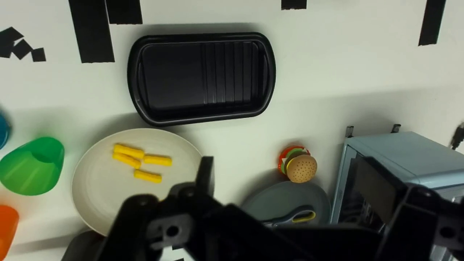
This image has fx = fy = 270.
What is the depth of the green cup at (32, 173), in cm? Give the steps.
Physical span ~ 8.4 cm
Edges: (32, 140), (32, 195)
Span in pixels = 195 - 140 = 55 px
Depth = focal length * physical span / span in pixels = 270 * 8.4 / 55 = 41.2 cm
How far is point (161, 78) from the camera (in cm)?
45.5
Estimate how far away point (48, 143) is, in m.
0.43
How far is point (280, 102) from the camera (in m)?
0.54
